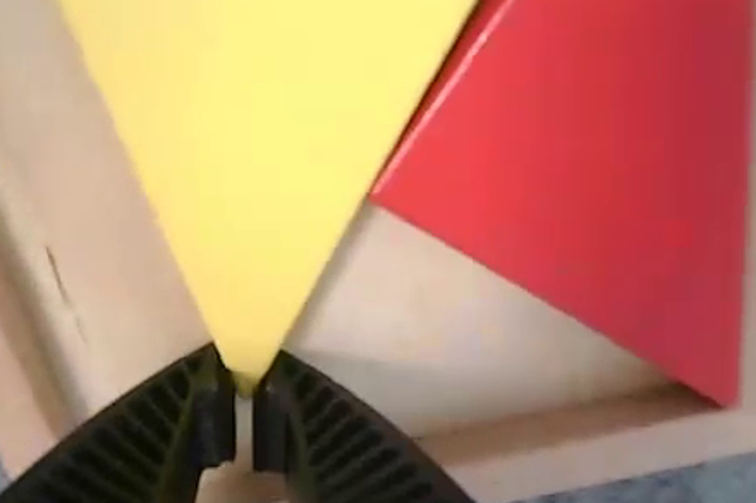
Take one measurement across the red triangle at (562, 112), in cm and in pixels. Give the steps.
Physical size ≈ 4.6 cm
Edge pixels: (423, 107), (747, 119)
Apparent size = √((747 − 423)² + (119 − 107)²) = 324 px
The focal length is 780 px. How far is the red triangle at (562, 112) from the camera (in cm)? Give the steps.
Depth = focal length × physical size / apparent size = 780 × 4.6 / 324 = 11.1 cm
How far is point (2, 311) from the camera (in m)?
0.12
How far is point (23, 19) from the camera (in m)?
0.10
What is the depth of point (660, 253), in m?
0.12
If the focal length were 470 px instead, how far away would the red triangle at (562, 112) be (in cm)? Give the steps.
Depth = focal length × physical size / apparent size = 470 × 4.6 / 324 = 6.7 cm
